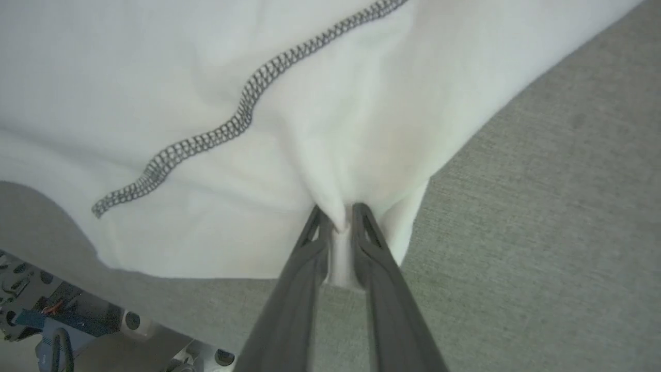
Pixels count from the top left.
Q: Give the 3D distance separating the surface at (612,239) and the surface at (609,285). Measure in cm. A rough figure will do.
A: About 2 cm
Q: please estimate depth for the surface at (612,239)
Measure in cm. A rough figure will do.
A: About 9 cm
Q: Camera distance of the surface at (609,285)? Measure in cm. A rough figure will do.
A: About 9 cm
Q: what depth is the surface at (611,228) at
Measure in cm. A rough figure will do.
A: About 9 cm
